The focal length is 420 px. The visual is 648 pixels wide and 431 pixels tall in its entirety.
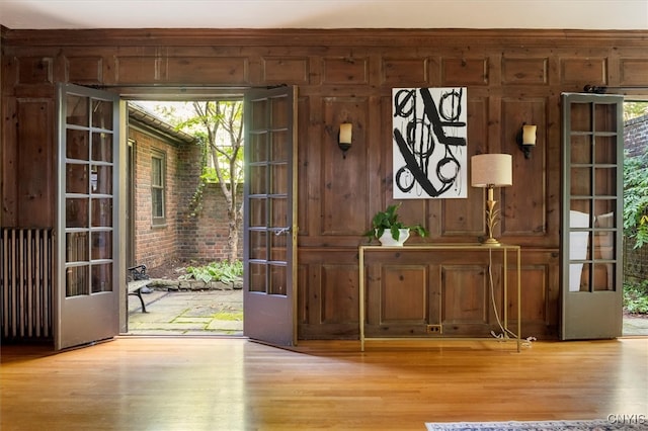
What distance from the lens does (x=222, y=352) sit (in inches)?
142

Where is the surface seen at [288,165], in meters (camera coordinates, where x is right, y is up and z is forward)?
(-0.32, 0.45, 3.81)

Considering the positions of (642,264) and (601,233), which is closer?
(601,233)

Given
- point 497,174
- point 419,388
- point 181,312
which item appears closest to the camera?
point 419,388

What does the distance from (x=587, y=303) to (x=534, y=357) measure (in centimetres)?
96

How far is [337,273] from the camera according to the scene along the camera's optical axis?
159 inches

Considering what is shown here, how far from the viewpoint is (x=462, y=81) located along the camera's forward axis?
4020mm

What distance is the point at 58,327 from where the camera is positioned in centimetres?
363

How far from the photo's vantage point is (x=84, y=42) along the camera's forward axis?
4020 millimetres

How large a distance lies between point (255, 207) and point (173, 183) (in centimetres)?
595

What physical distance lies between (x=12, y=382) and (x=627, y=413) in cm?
400

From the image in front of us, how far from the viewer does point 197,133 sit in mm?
9281

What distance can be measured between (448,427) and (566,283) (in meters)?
2.35

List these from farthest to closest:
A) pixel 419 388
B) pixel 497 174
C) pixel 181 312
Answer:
pixel 181 312, pixel 497 174, pixel 419 388

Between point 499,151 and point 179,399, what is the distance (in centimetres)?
340

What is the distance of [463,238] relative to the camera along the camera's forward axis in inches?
157

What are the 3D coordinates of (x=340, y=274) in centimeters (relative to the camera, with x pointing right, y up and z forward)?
(16, -56, 403)

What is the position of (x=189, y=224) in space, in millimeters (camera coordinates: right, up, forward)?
(-2962, -190, 9352)

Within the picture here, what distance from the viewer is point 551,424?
236cm

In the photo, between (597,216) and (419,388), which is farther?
(597,216)

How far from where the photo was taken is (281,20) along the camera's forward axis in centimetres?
379

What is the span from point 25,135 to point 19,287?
4.69 feet

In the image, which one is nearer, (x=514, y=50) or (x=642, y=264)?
(x=514, y=50)
